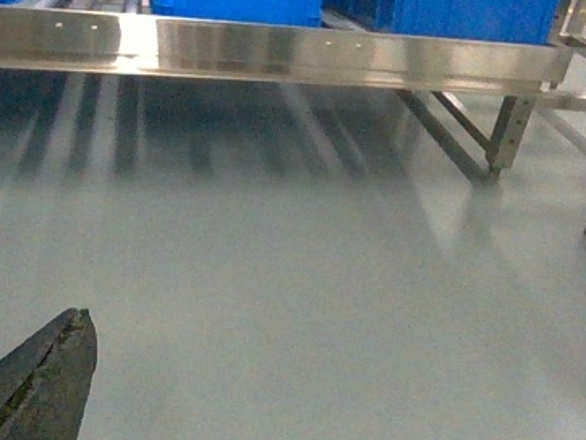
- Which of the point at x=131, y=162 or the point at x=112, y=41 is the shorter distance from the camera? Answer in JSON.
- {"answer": "point at x=112, y=41"}
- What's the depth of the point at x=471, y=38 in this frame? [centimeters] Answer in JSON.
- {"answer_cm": 128.9}
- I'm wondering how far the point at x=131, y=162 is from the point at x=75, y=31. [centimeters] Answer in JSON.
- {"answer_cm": 32.1}
